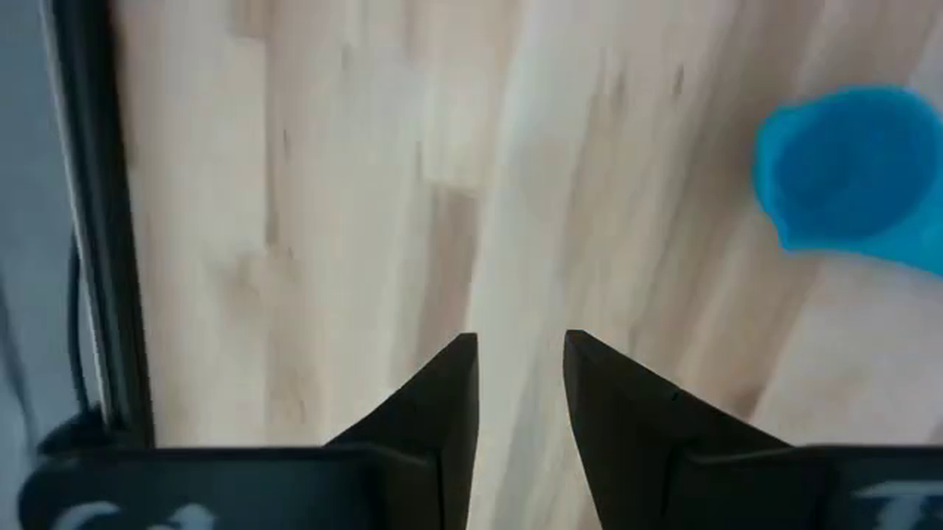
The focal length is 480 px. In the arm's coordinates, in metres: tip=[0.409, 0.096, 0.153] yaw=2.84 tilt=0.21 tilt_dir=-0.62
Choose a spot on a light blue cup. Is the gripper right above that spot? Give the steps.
Light blue cup: pixel (849, 146)
Where the gripper would land: (553, 225)
Gap right in the picture ~ 0.126 m
Gap up in the picture ~ 0.042 m
Picture right, in the arm's axes = (cos(yaw), sin(yaw)) = (cos(2.84), sin(2.84)) = (-0.955, 0.297)
Picture up, in the arm's axes = (-sin(yaw), cos(yaw)) = (-0.297, -0.955)
Move = gap right * picture right + gap up * picture up = 0.126 * (-0.955, 0.297) + 0.042 * (-0.297, -0.955) = (-0.133, -0.003) m
New position = tip + move = (0.409, 0.096) + (-0.133, -0.003) = (0.276, 0.093) m
Distance to move = sqrt((-0.133)**2 + (-0.003)**2) = 0.133 m
Lined up (within 0.02 m)? 0.133 >= 0.02, so no
